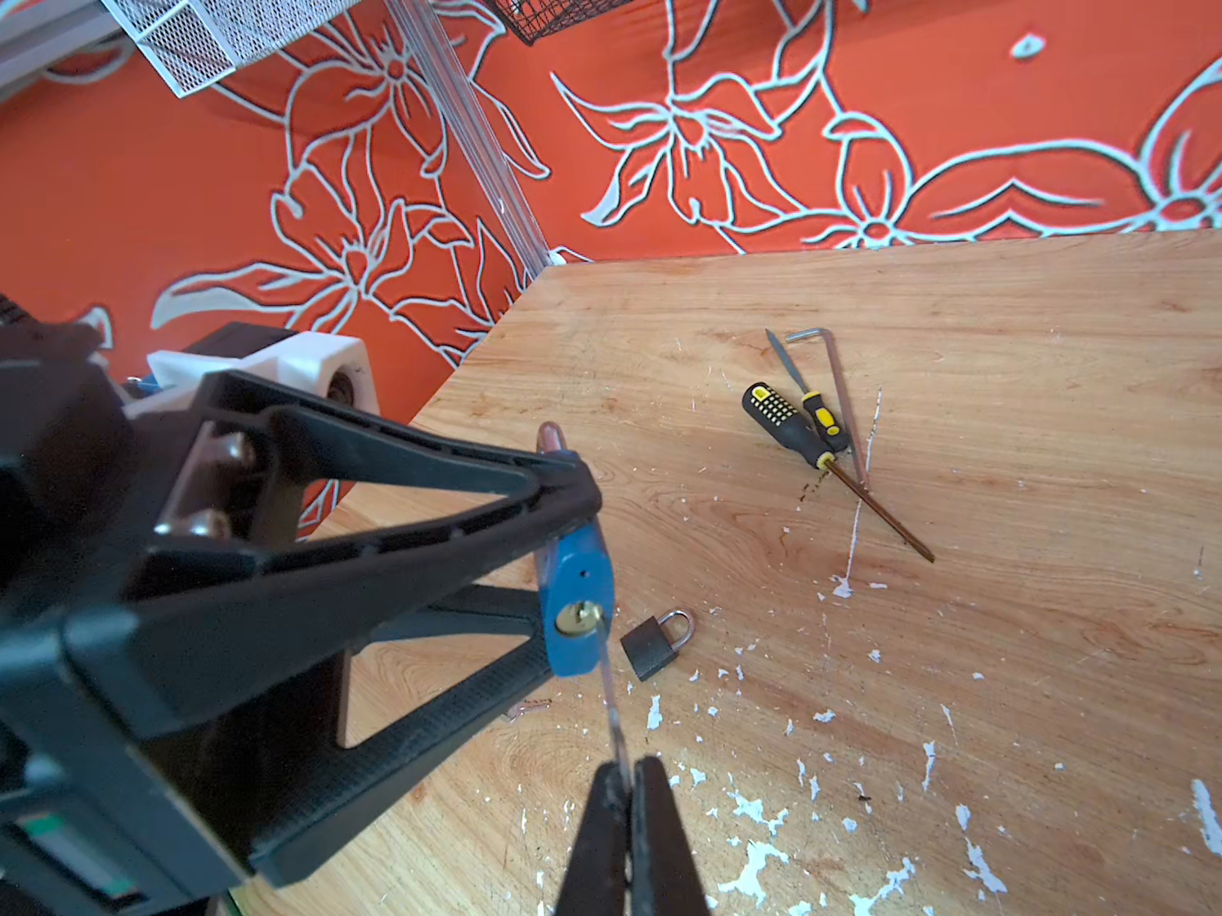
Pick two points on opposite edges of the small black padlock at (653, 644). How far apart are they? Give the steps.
Physical size ≈ 5.2 cm
Edges: (630, 661), (692, 617)
Size in pixels = √((692 − 630)² + (661 − 617)²) = 76 px
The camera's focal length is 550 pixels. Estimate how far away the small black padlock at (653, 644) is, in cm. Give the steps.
Depth = focal length × physical size / size in pixels = 550 × 5.2 / 76 = 37.6 cm
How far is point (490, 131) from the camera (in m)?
0.755
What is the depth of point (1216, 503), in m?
0.301
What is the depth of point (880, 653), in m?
0.319
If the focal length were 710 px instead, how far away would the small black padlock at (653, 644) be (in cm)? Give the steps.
Depth = focal length × physical size / size in pixels = 710 × 5.2 / 76 = 48.6 cm
